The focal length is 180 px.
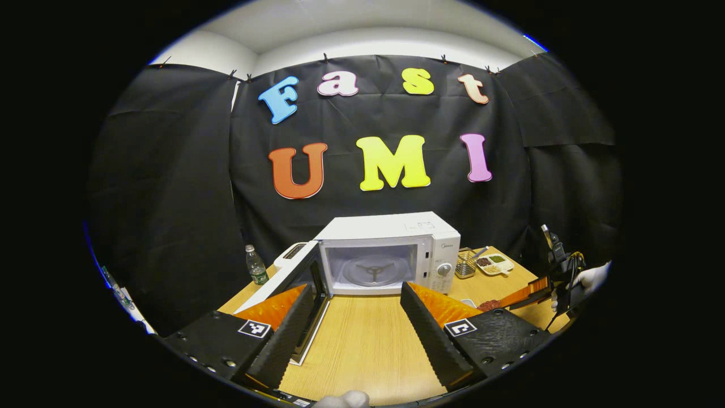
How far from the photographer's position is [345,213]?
2.813 feet

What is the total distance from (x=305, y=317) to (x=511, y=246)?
1189 millimetres

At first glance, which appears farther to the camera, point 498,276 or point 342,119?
point 342,119

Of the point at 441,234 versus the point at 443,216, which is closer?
the point at 441,234

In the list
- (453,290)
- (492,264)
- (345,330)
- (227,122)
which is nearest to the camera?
(345,330)

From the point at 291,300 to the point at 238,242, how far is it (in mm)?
927

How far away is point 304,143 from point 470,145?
85.3 cm

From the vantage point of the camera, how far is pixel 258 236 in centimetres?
87.3

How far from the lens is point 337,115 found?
2.618 ft

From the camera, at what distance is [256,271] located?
0.497 meters

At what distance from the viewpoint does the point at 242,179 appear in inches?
31.32

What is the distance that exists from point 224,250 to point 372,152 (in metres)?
0.946

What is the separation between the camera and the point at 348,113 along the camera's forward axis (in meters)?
0.796

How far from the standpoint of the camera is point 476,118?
754mm

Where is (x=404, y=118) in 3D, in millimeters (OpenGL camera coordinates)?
(222, 514, -800)

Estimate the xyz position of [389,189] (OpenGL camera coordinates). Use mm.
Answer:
(137, 96, -846)

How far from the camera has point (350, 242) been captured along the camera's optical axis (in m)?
0.465

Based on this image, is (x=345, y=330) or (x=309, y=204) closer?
(x=345, y=330)

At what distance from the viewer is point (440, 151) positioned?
812 millimetres

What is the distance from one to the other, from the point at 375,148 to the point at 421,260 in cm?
61.3

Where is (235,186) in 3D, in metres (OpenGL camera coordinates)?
(-0.665, 0.128, -0.792)

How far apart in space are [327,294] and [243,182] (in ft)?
2.442

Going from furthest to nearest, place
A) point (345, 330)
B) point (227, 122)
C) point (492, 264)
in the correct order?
point (227, 122) → point (492, 264) → point (345, 330)
